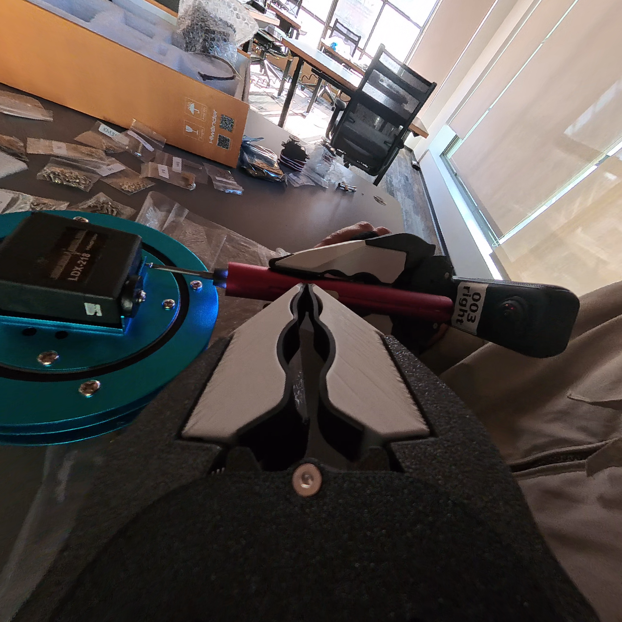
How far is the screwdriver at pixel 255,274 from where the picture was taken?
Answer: Roughly 14.7 cm.
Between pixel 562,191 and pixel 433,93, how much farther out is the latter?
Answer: Roughly 291.0 cm.
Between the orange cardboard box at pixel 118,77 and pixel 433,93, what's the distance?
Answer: Roughly 635.5 cm.
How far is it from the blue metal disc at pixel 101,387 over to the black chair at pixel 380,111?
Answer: Roughly 232.8 cm.
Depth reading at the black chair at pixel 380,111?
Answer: Roughly 184.1 cm.
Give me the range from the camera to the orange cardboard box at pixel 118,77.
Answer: Roughly 30.0 cm.
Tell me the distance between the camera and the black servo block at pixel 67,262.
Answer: Roughly 10.2 cm.
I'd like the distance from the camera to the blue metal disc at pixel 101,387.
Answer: Roughly 10.4 cm.
